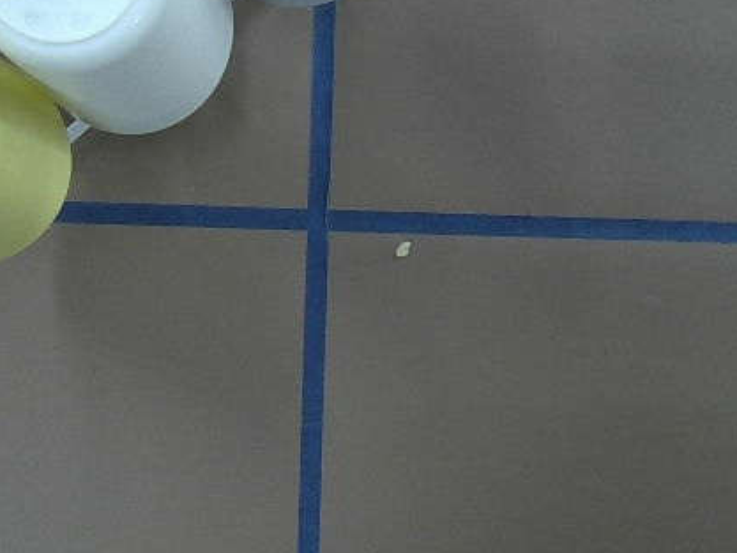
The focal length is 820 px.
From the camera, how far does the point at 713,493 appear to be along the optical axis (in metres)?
0.383

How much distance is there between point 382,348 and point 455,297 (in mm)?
40

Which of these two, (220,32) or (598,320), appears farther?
(598,320)

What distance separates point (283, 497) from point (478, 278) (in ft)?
0.437

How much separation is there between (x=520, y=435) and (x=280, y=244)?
140mm

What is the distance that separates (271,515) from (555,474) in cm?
13.1

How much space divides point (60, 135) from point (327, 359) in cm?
15.1

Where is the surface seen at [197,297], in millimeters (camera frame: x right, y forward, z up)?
(-77, 367, -10)

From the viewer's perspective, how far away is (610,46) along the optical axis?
0.385m

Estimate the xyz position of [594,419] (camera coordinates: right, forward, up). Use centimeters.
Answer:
(10.3, 38.0, -6.6)

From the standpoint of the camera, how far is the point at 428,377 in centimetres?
37.4

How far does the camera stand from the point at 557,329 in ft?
1.245

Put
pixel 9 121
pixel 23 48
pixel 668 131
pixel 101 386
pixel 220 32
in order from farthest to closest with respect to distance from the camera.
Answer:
1. pixel 668 131
2. pixel 101 386
3. pixel 220 32
4. pixel 9 121
5. pixel 23 48

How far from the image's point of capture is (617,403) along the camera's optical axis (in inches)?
14.99

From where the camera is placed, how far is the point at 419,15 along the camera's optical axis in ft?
1.243

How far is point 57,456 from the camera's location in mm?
360

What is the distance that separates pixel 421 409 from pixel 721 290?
0.148 meters

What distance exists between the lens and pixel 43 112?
272 millimetres

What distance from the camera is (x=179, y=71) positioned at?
258 mm

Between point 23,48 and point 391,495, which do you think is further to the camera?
point 391,495

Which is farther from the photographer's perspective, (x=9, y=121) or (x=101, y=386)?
(x=101, y=386)

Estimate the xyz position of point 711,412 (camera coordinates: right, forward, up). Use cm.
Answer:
(15.7, 38.4, -6.3)

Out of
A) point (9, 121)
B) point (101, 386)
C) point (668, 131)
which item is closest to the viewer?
point (9, 121)
